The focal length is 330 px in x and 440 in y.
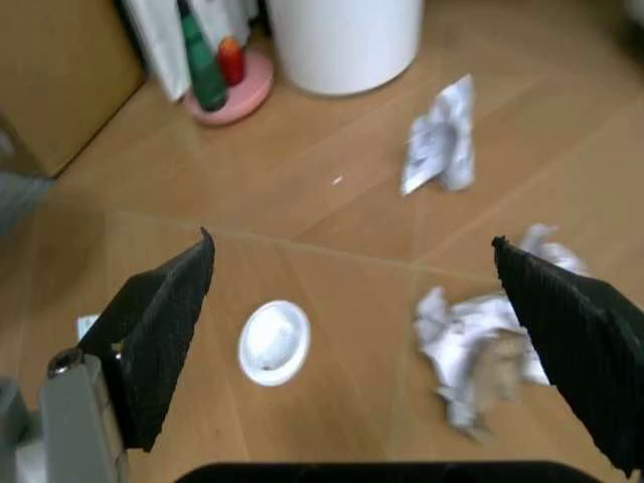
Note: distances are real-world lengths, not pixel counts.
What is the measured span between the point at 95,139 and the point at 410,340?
0.834 metres

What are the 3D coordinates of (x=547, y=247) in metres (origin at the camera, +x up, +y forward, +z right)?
(-0.003, 0.429, 0.306)

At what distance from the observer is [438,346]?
37.8cm

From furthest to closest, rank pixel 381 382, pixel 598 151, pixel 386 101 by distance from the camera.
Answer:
pixel 386 101 > pixel 598 151 > pixel 381 382

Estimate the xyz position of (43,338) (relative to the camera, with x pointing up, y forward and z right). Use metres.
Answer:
(-0.113, 0.513, -0.440)

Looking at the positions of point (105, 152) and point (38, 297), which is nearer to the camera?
point (38, 297)

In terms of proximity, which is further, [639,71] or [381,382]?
[639,71]

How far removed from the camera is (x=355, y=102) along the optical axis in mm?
693

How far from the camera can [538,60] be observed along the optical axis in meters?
0.660

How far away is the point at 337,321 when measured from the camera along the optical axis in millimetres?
443

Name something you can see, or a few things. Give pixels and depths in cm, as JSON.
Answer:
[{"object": "white disc", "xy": [273, 342], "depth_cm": 43.3}]

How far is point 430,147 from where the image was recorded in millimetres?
525

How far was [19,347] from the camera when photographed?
0.513 meters

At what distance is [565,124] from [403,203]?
31.3 cm

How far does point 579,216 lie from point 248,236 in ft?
1.648

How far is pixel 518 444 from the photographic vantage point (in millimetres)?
337

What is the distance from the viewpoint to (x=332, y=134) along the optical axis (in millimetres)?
651

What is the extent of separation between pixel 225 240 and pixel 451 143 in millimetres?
383
